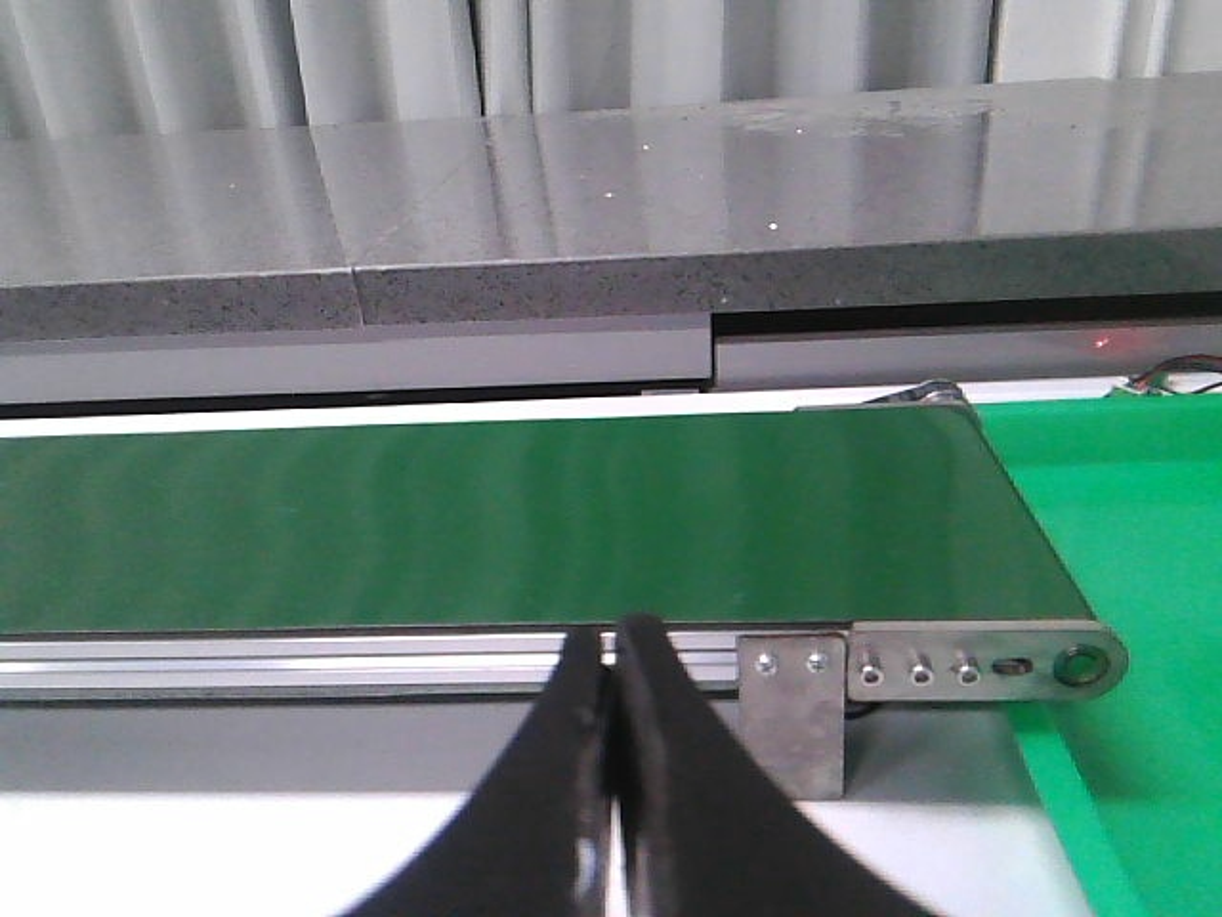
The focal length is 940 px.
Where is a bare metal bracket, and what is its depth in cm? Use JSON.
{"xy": [793, 717], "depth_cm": 30.6}
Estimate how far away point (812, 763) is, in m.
0.314
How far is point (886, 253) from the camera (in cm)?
55.7
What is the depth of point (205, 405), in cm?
64.9
